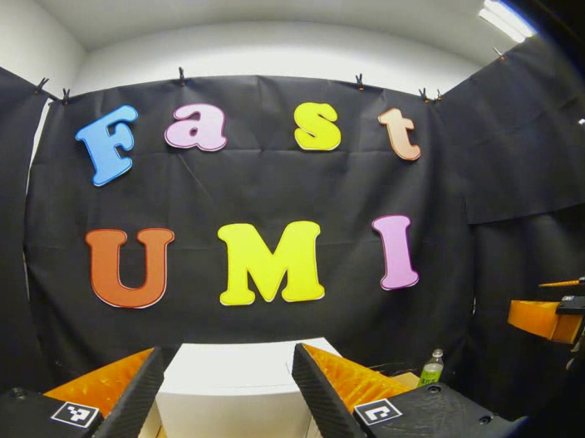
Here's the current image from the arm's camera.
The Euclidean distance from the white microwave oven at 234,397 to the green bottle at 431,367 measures 54.0 centimeters.
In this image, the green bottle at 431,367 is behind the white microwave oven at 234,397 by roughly 18.1 centimeters.
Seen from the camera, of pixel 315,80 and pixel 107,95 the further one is pixel 315,80.
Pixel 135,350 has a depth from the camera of 66.3 centimeters.
